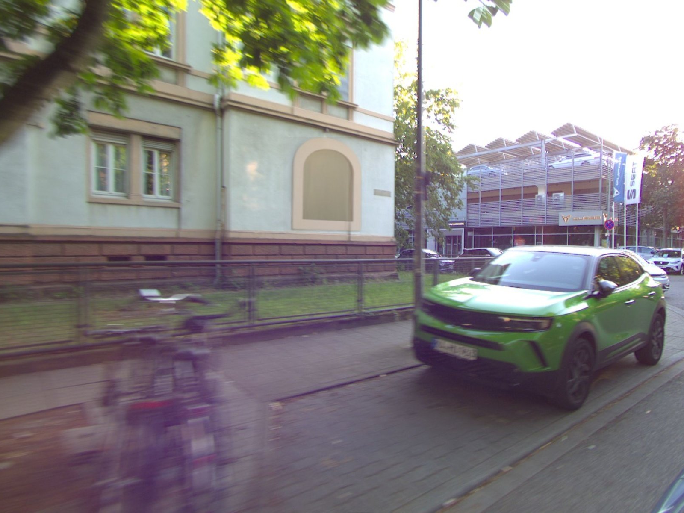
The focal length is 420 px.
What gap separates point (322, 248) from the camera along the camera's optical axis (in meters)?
13.1

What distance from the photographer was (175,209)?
11148 mm

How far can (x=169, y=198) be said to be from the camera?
1122cm

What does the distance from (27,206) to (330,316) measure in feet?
23.5

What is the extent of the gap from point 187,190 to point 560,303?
9774 mm

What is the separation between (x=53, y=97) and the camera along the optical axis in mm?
3062

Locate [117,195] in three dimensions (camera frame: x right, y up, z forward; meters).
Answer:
(-5.39, 1.43, 10.49)

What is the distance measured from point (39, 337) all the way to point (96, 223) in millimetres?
5448

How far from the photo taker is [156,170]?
11065 mm

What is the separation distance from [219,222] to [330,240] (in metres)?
3.36

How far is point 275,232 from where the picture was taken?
1217 centimetres

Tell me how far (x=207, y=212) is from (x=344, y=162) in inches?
184

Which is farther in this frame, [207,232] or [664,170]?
[664,170]

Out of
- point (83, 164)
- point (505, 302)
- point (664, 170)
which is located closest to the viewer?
point (505, 302)

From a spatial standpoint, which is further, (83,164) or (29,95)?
(83,164)

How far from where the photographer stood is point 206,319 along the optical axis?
21.5ft

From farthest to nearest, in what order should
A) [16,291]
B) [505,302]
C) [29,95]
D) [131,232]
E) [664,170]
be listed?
[664,170], [131,232], [16,291], [505,302], [29,95]

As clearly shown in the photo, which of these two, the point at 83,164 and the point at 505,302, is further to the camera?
the point at 83,164

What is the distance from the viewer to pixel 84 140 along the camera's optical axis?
388 inches

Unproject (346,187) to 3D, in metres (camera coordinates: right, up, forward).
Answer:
(0.18, 2.19, 13.86)

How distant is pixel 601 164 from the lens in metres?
30.7

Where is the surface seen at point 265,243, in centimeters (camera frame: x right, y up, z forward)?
(-211, 36, 1192)

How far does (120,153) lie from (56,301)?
148 inches
